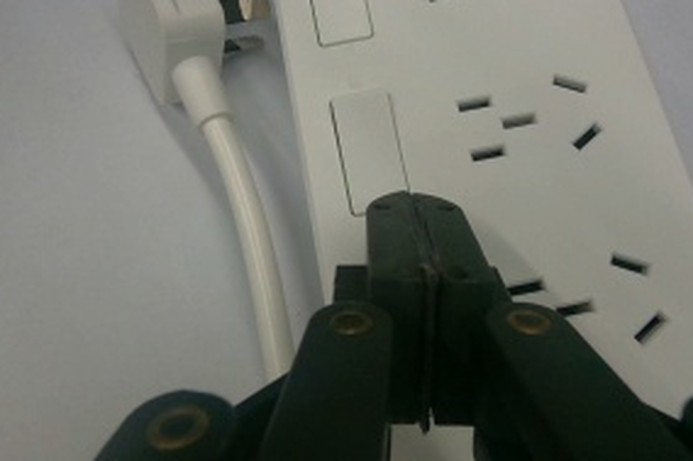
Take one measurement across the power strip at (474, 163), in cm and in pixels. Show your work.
Actual size ≈ 8.4 cm
Opposite edges: (307, 192), (670, 131)
Size in pixels = √((670 − 307)² + (192 − 131)²) = 368 px
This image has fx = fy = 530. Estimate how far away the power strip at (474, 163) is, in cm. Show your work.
Depth = focal length × actual size ÷ size in pixels = 530 × 8.4 ÷ 368 = 12.1 cm
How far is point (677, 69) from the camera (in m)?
0.15
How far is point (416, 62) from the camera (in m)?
0.13
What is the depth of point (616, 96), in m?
0.12
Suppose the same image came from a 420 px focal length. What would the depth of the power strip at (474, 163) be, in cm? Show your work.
Depth = focal length × actual size ÷ size in pixels = 420 × 8.4 ÷ 368 = 9.6 cm
